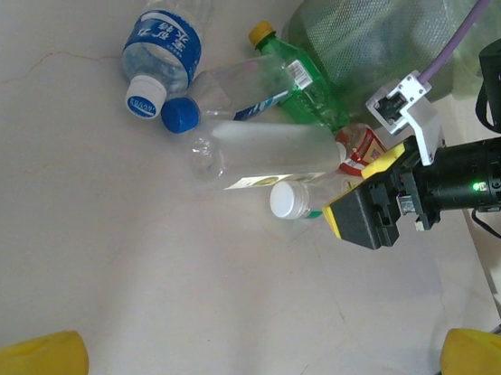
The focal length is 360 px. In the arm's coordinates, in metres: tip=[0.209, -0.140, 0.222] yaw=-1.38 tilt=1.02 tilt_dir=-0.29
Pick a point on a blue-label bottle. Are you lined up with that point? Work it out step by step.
Blue-label bottle: pixel (162, 41)
Where the gripper would land if it went straight down: (84, 361)
Offset right in the picture ≈ 0.003 m
Offset up in the picture ≈ 0.247 m
Picture right, in the arm's axes = (cos(yaw), sin(yaw)) = (cos(-1.38), sin(-1.38)) = (0.190, -0.982)
Picture up, in the arm's axes = (-sin(yaw), cos(yaw)) = (0.982, 0.190)
Move = offset right * picture right + offset up * picture up = 0.003 * (0.190, -0.982) + 0.247 * (0.982, 0.190) = (0.243, 0.044) m
New position = tip + move = (0.209, -0.140) + (0.243, 0.044) = (0.452, -0.096) m
Distance to move = sqrt(0.243^2 + 0.044^2) = 0.247 m
Lined up (within 0.02 m)? 0.247 >= 0.02, so no
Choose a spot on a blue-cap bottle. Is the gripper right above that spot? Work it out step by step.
Blue-cap bottle: pixel (239, 90)
Where the gripper would land if it went straight down: (84, 361)
Offset right in the picture ≈ 0.088 m
Offset up in the picture ≈ 0.249 m
Picture right, in the arm's axes = (cos(yaw), sin(yaw)) = (cos(-1.38), sin(-1.38)) = (0.190, -0.982)
Picture up, in the arm's axes = (-sin(yaw), cos(yaw)) = (0.982, 0.190)
Move = offset right * picture right + offset up * picture up = 0.088 * (0.190, -0.982) + 0.249 * (0.982, 0.190) = (0.261, -0.039) m
New position = tip + move = (0.209, -0.140) + (0.261, -0.039) = (0.470, -0.179) m
Distance to move = sqrt(0.261^2 + (-0.039)^2) = 0.264 m
Lined up (within 0.02 m)? 0.264 >= 0.02, so no
